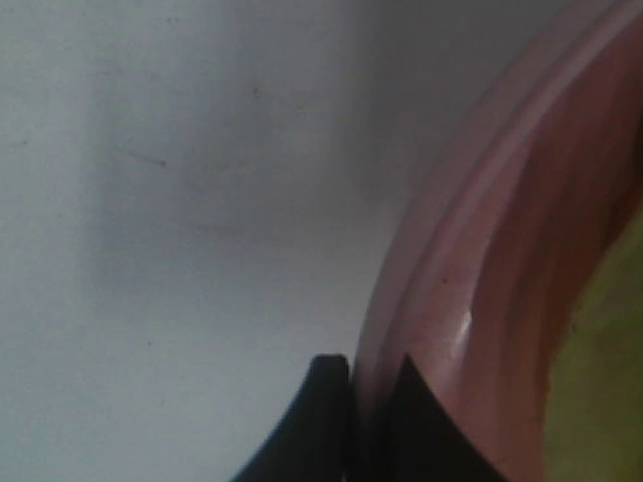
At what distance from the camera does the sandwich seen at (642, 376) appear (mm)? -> Around 110mm.
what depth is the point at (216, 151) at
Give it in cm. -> Around 17.3cm.
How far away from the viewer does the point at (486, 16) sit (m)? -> Around 0.176m.
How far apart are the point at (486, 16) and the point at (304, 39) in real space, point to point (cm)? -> Around 5.1cm.
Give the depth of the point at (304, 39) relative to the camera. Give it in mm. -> Around 168mm.
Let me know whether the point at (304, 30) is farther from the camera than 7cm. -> Yes.
